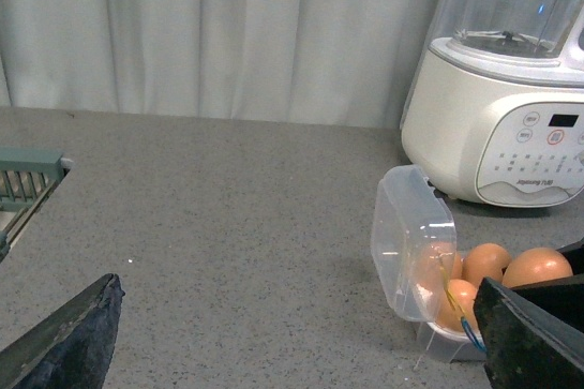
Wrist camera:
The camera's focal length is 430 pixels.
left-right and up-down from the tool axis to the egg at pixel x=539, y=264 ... Right: 19.9 cm / down: 12.2 cm.
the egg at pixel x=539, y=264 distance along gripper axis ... 17.0 cm.
